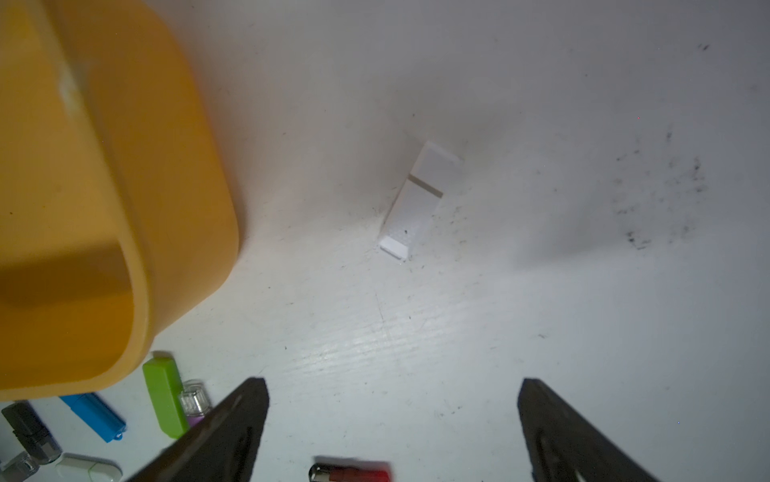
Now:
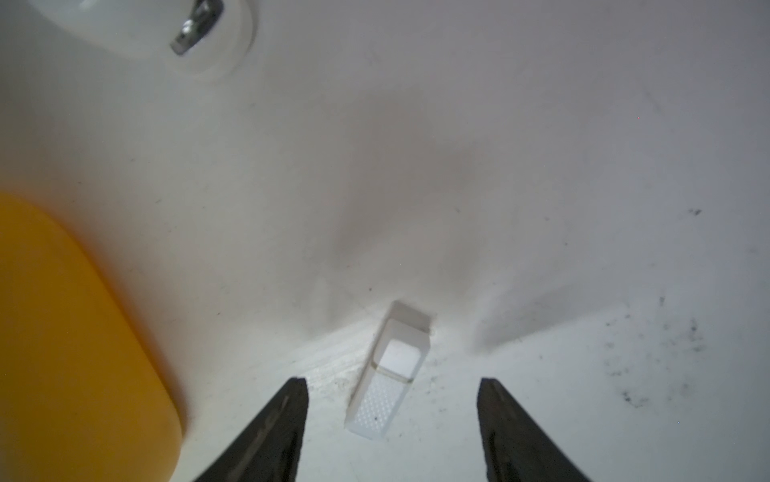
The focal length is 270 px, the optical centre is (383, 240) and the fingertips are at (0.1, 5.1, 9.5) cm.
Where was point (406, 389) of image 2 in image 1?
[435, 203]
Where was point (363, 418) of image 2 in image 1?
[395, 231]
